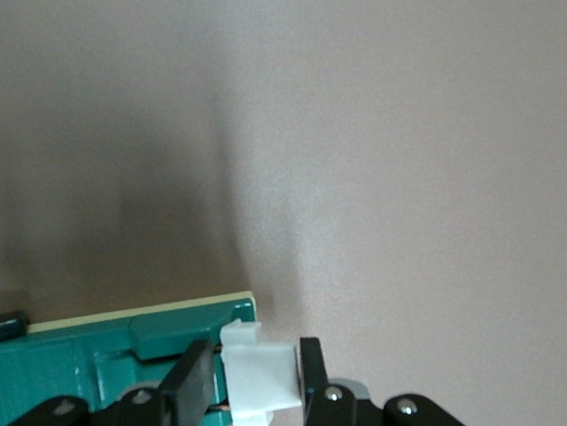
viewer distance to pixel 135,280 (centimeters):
19.8
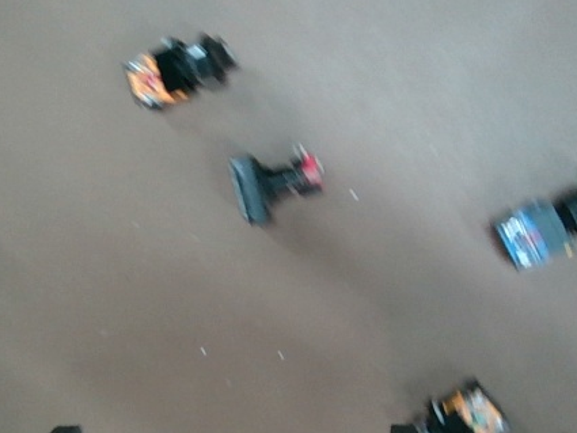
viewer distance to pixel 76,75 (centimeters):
42.8
